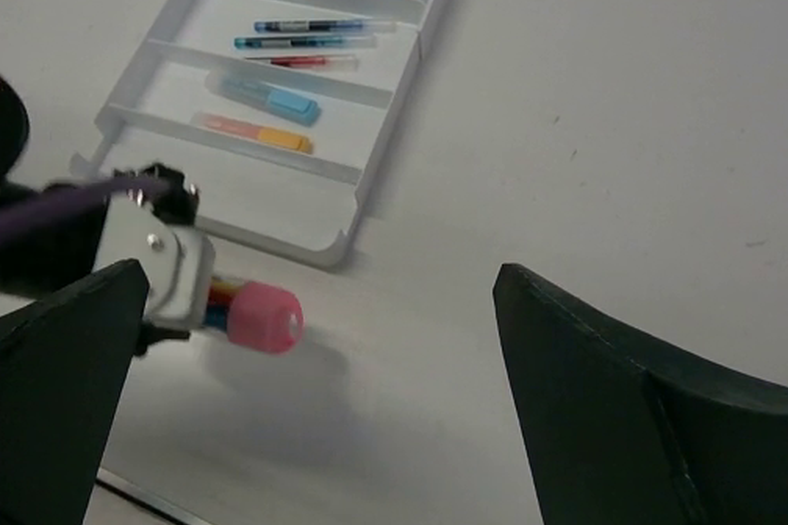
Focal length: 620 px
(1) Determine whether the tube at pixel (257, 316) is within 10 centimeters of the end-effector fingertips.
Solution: no
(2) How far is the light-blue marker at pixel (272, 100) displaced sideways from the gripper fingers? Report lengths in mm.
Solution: left 60
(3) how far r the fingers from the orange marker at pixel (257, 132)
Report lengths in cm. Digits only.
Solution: 43.1
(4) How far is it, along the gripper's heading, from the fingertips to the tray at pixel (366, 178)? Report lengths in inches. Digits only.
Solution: 10.2
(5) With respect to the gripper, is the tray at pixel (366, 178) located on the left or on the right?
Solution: right
